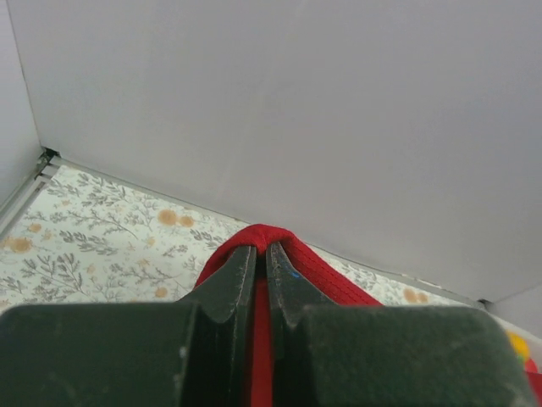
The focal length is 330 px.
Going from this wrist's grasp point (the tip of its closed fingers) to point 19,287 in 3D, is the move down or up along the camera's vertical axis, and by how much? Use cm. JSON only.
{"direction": "down", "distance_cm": 11.1}

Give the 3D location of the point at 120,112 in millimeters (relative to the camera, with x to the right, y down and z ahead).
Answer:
(-256, -168, 589)

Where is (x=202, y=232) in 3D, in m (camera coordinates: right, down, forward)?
(-0.131, 0.056, 0.707)

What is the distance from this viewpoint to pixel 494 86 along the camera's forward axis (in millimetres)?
471

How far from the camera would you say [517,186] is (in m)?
0.602

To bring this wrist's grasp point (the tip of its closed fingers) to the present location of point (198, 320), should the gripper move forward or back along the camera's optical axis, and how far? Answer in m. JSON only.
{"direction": "back", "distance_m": 0.109}

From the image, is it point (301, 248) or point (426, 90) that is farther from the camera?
point (426, 90)

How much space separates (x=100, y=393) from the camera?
0.029 meters

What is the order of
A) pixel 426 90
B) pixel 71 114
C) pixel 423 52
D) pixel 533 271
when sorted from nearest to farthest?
1. pixel 423 52
2. pixel 426 90
3. pixel 71 114
4. pixel 533 271

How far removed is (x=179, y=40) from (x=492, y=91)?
18.13 inches

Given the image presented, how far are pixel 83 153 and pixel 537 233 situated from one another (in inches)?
37.98

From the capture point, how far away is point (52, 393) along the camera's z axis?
29 mm

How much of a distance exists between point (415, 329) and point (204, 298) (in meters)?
0.059

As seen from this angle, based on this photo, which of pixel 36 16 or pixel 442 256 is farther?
pixel 442 256

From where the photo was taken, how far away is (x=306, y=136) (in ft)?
1.900

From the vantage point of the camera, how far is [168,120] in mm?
591

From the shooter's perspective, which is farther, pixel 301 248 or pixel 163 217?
pixel 163 217

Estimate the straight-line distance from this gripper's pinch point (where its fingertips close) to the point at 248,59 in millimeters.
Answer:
412

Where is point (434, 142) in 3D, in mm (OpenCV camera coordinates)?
(287, -107, 557)

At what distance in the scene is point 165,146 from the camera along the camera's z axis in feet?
2.088

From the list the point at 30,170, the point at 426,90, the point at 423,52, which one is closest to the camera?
the point at 423,52

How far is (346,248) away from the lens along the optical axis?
816mm

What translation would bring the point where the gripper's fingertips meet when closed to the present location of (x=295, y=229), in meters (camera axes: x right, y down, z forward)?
(0.074, 0.035, 0.632)

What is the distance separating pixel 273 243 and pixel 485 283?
947 mm

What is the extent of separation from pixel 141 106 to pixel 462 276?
85.3 cm

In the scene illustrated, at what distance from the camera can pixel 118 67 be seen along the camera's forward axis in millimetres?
522

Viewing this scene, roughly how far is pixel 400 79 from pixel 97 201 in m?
0.589
